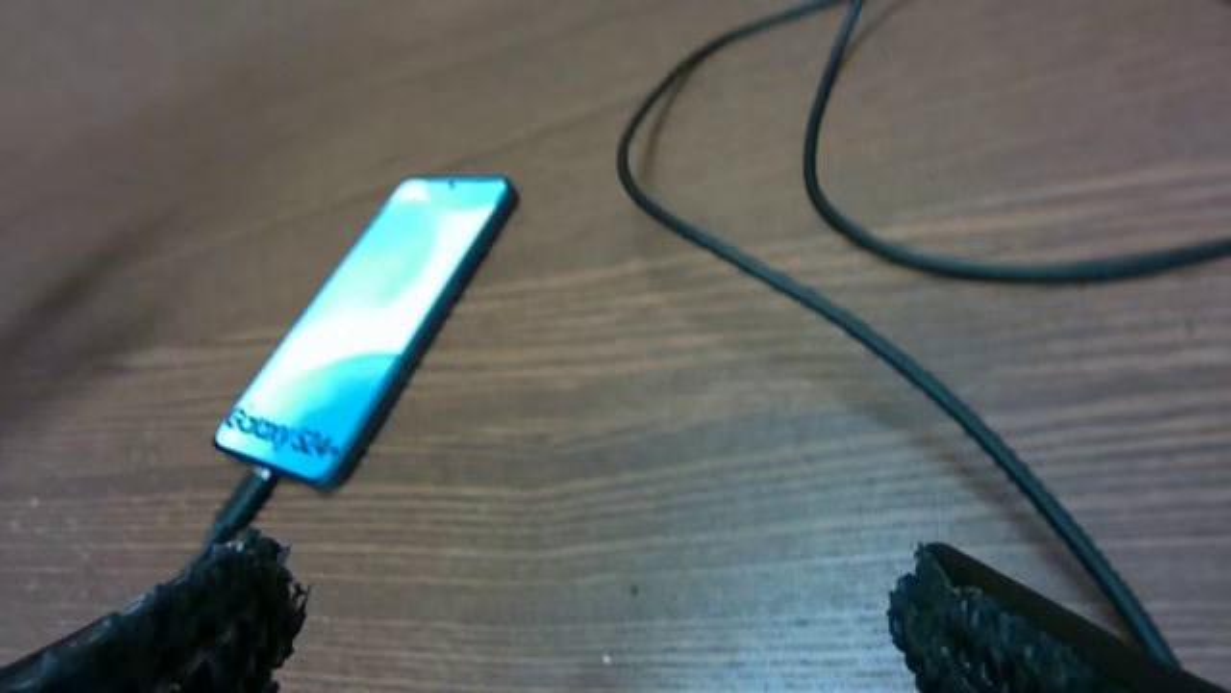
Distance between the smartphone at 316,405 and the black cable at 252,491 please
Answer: 3.8 cm
